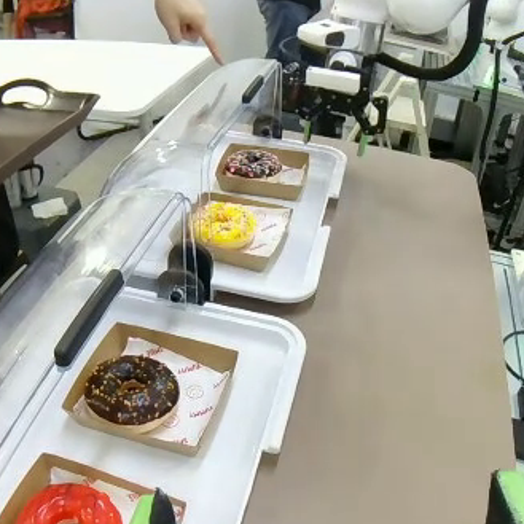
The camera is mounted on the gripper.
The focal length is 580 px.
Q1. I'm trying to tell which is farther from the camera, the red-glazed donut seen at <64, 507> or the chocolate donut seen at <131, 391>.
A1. chocolate donut

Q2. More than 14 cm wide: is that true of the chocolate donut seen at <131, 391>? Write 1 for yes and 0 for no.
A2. 0

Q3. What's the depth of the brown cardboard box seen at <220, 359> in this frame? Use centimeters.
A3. 60

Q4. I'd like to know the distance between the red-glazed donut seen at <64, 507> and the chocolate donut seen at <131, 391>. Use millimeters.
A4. 141

